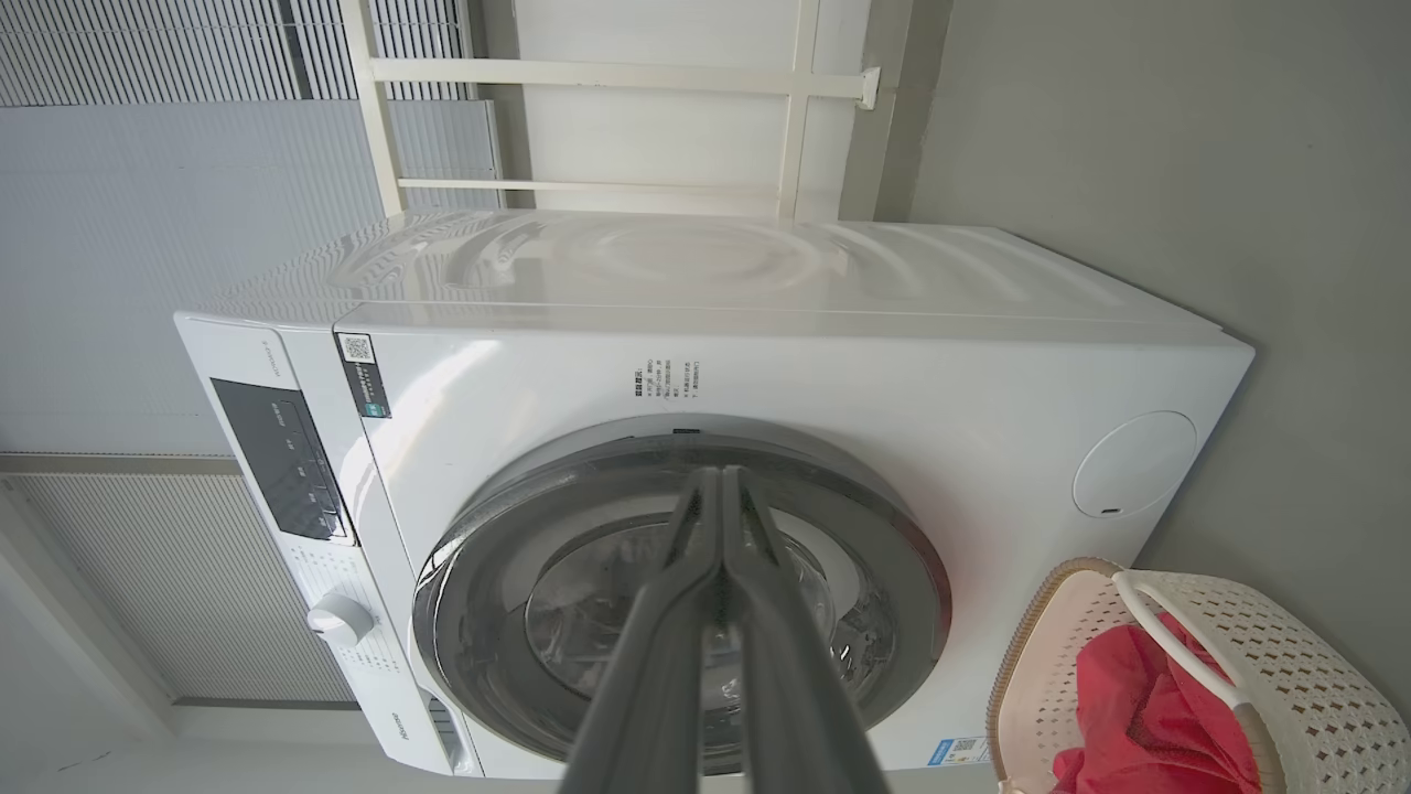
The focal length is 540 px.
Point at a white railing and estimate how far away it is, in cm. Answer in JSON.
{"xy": [796, 84], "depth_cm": 95.8}
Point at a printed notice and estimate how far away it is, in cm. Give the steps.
Pixel: (668, 376)
Edge pixels: (633, 378), (700, 378)
Apparent size = 700 - 633 = 67 px
Actual size ≈ 4.6 cm
Depth = focal length × actual size / apparent size = 540 × 4.6 / 67 = 37.1 cm
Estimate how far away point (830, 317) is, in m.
0.379
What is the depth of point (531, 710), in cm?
51.4
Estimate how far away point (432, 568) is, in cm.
39.2
